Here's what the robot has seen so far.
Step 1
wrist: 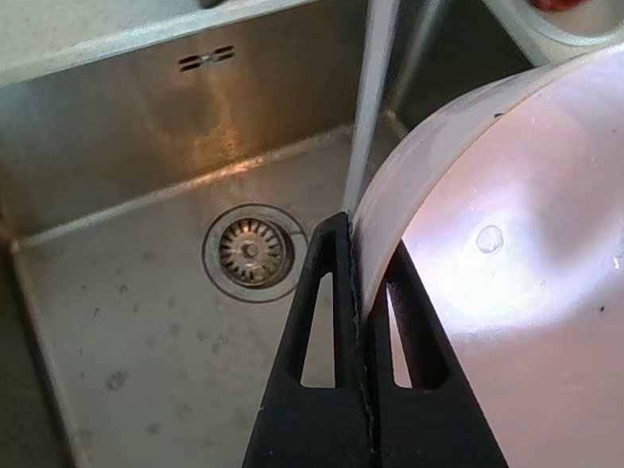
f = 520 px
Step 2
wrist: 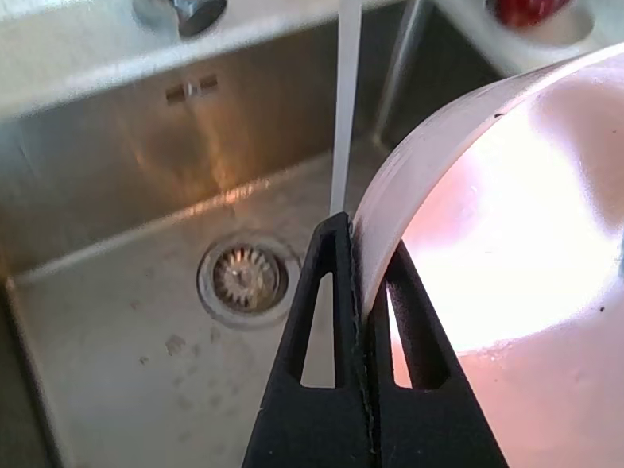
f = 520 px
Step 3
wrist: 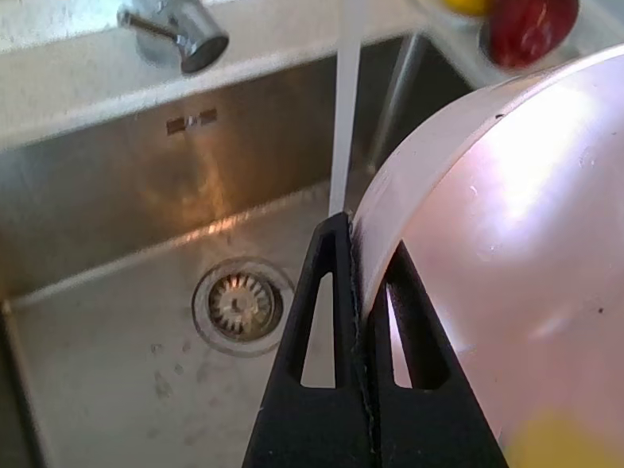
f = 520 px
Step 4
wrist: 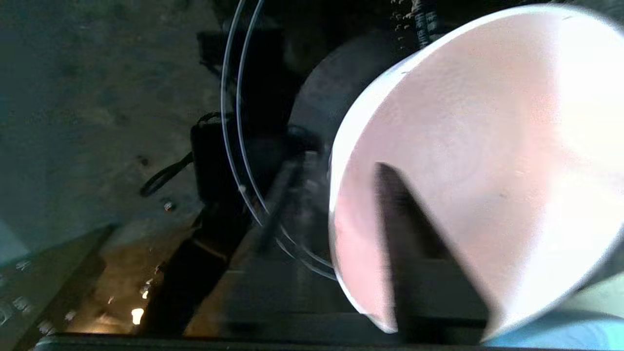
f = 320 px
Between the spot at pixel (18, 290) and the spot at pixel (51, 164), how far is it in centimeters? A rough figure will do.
6
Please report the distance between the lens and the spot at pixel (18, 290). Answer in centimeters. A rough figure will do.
14
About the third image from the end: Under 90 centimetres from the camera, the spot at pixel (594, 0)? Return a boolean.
True
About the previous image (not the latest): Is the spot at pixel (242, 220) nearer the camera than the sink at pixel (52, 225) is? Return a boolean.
False
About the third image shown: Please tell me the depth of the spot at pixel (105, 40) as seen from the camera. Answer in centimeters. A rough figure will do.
45
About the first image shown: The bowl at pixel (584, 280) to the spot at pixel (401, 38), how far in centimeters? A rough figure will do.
42
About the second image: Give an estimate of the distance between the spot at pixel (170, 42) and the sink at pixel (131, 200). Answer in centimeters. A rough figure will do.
17
